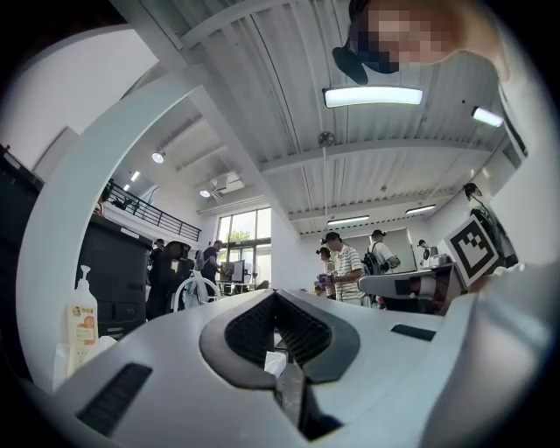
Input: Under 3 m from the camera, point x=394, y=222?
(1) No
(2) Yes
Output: 1
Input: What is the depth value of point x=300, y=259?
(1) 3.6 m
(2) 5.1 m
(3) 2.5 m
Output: 2
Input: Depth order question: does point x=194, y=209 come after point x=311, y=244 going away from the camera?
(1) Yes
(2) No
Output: 1
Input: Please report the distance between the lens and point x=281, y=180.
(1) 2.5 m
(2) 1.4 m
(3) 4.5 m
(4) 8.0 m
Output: 1
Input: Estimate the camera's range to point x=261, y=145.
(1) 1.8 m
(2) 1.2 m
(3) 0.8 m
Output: 1
